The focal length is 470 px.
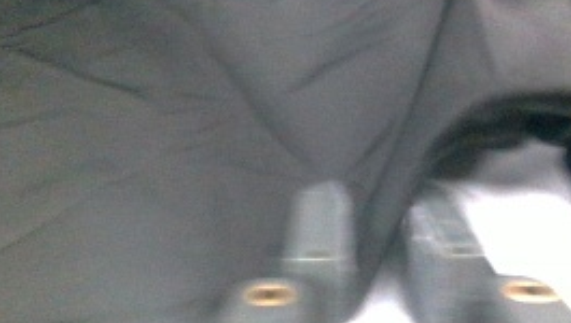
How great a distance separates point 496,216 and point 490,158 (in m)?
0.019

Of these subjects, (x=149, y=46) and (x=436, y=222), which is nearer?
(x=436, y=222)

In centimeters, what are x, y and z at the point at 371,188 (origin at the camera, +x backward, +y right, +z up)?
(-11.7, 2.2, -0.7)

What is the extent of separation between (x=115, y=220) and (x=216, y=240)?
0.102ft

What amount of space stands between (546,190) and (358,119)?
2.14 inches

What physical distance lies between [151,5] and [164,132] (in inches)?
2.36

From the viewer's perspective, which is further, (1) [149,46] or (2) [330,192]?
(1) [149,46]

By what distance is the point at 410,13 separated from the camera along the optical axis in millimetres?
162

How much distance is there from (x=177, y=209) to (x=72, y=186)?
0.037m

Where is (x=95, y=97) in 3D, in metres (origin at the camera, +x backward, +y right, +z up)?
(-0.178, -0.068, 0.023)

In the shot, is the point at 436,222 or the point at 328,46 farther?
the point at 328,46

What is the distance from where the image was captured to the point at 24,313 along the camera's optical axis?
0.379ft

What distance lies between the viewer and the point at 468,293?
7.1 centimetres

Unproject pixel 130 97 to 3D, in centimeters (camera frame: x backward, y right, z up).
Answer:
(-17.5, -5.5, 2.2)

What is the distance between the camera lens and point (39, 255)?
0.424ft

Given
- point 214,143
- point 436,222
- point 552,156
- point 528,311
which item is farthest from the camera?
point 214,143

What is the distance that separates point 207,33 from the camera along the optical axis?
17.9 cm

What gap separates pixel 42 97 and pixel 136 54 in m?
0.037

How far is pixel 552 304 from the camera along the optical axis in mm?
62

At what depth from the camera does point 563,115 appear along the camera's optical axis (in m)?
0.105

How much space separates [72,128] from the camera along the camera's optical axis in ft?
0.564

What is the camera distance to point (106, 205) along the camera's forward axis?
14.1 cm

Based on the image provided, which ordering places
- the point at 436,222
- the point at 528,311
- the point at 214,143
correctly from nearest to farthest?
the point at 528,311 → the point at 436,222 → the point at 214,143
